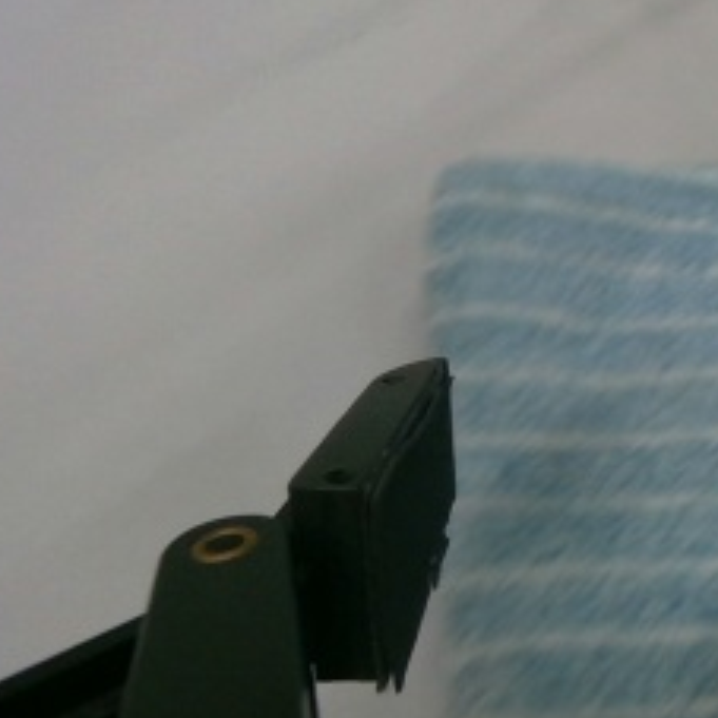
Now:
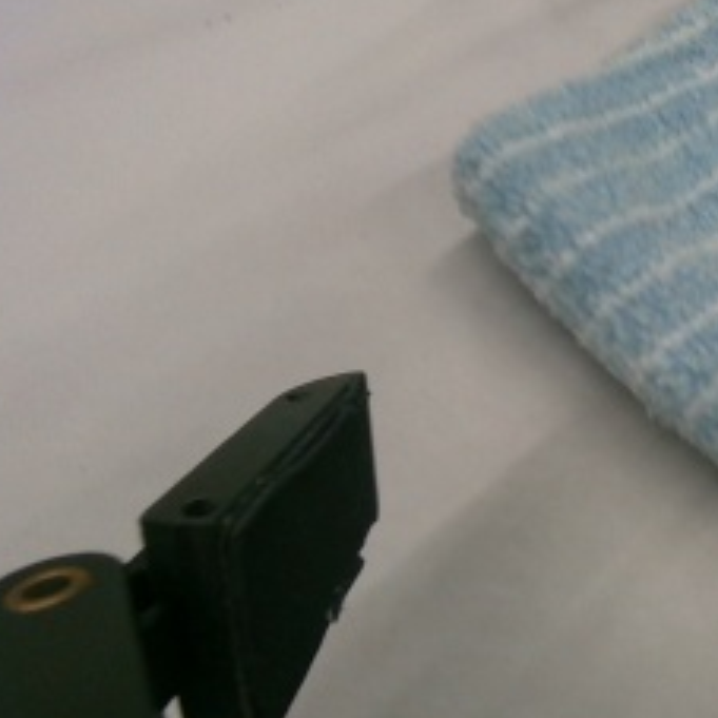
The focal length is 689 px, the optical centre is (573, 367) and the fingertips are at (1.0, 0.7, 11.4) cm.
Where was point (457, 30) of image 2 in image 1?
[541, 58]
